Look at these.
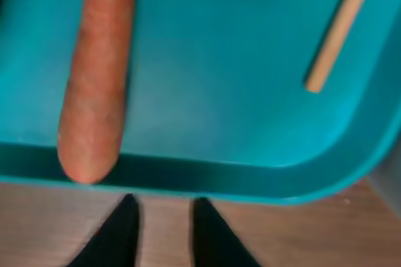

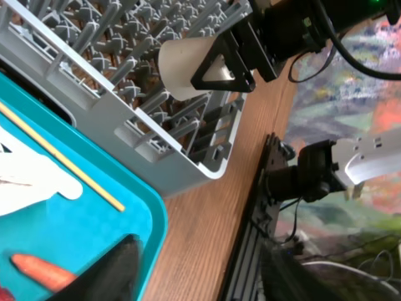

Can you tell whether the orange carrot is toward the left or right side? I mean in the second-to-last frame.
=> left
